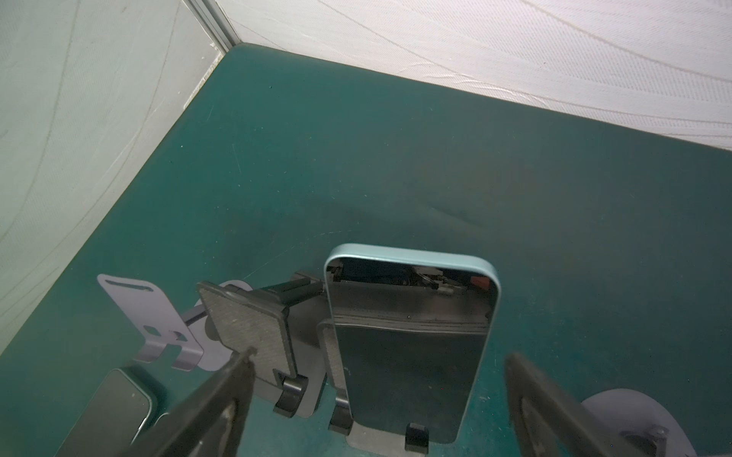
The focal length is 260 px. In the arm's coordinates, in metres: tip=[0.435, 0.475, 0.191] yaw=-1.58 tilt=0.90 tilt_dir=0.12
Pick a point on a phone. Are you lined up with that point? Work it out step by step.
Phone: at (412, 356)
Spot straight below the gripper: (388, 360)
Error right in the image ≈ 0.012 m
Error up in the image ≈ 0.002 m
Image right, in the arm's axes = (cos(yaw), sin(yaw)) = (cos(-1.58), sin(-1.58)) = (-0.009, -1.000)
Image up, in the arm's axes = (-sin(yaw), cos(yaw)) = (1.000, -0.009)
Move = error right × image right + error up × image up = 0.012 × (-0.009, -1.000) + 0.002 × (1.000, -0.009) = (0.002, -0.012) m
Goal = tip + move = (0.435, 0.475) + (0.002, -0.012) = (0.437, 0.463) m
Distance to move = √(0.002² + (-0.012)²) = 0.012 m
Lined up (within 0.02 m)? 0.012 < 0.02, so yes
